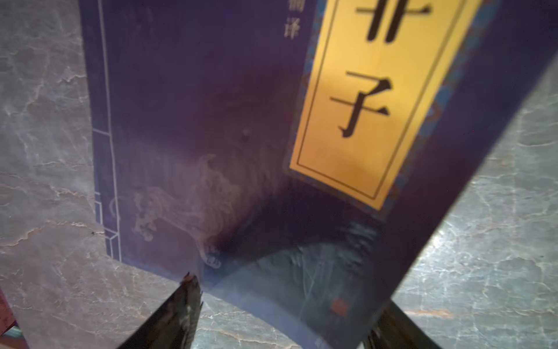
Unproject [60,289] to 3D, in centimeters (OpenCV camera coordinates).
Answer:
(-21.1, 10.7, 19.1)

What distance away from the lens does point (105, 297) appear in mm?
182

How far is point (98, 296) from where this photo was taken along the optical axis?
0.603ft

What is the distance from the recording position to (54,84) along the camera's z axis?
124 millimetres

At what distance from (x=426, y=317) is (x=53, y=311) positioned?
0.35 metres

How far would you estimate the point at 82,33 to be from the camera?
0.364ft

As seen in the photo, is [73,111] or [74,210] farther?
[74,210]

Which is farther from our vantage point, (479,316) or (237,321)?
(237,321)

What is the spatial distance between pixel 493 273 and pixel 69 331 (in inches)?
14.98

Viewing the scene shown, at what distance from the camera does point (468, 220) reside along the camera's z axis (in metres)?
0.11

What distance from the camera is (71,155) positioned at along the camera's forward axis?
138mm

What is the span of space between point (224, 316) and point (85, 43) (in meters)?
0.20

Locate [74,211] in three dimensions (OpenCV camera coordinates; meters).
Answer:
(-0.161, 0.029, 0.155)

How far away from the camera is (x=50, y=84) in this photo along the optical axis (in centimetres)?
12.4

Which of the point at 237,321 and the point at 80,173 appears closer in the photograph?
the point at 80,173

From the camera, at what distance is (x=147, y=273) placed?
162mm

